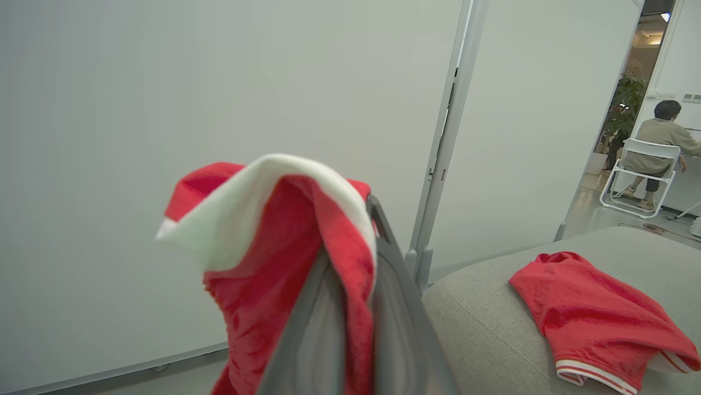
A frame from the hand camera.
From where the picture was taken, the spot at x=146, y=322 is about 51.6 centimetres away.
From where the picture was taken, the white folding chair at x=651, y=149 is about 238.0 centimetres away.
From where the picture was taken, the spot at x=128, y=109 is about 39.3 centimetres away.
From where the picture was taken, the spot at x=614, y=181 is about 301.4 centimetres away.
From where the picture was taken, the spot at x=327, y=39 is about 50.1 centimetres away.
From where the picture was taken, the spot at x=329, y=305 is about 6.3 centimetres away.
